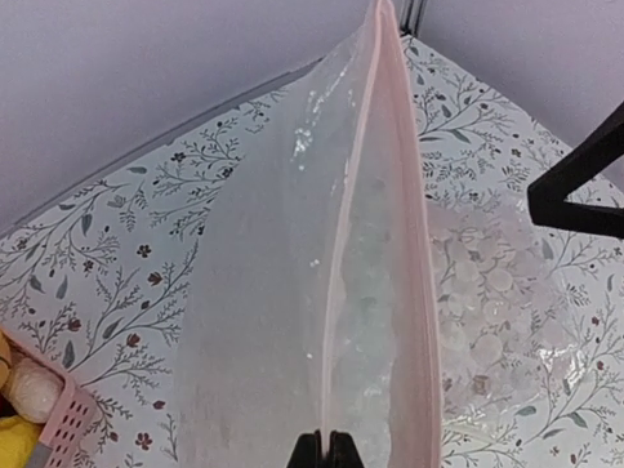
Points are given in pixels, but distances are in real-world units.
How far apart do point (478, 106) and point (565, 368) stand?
0.43 metres

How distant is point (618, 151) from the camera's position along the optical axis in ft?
0.46

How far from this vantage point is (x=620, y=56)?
51.0 cm

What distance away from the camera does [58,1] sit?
1.199 ft

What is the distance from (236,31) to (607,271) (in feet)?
1.97

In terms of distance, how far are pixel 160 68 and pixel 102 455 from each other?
18.00 inches

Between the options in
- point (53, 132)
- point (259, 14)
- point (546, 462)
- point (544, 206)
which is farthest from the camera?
point (259, 14)

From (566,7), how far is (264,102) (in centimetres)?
49.8

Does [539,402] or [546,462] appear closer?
[546,462]

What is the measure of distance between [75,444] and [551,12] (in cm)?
85.1

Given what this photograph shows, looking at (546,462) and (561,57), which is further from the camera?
(561,57)

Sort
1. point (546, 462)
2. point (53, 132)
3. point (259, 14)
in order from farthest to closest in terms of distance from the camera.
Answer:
point (259, 14), point (53, 132), point (546, 462)

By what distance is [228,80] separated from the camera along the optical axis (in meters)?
0.62

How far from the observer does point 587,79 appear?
0.58 meters

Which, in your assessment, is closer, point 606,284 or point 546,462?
point 546,462

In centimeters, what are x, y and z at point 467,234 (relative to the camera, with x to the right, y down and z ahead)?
(18.7, 0.0, 50.9)

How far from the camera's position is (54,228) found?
49.2 centimetres

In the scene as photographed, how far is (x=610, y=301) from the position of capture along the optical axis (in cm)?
46.6

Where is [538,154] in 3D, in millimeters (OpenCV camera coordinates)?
(344, -121, 602)

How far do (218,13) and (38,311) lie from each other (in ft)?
1.42

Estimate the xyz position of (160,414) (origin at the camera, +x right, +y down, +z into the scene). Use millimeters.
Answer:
(-147, 174, 384)

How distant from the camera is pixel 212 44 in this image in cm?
54.9

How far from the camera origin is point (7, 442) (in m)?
0.29
